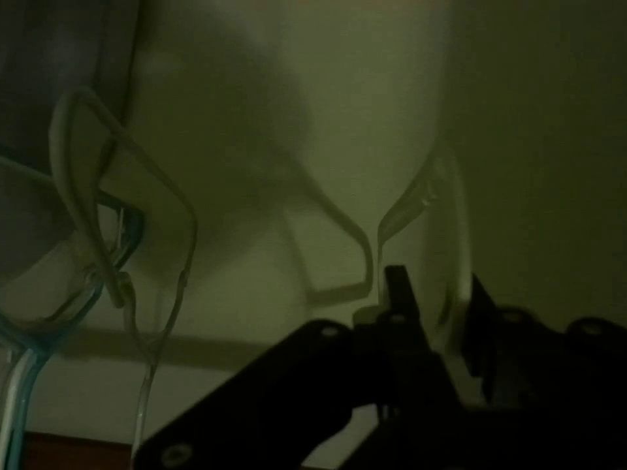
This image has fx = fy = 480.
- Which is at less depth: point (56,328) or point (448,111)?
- point (56,328)
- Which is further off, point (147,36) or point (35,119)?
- point (147,36)
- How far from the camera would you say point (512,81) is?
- 0.549 meters
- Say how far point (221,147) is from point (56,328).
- 0.292 meters
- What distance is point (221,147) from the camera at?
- 0.600 meters
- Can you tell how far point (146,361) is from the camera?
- 0.600 meters
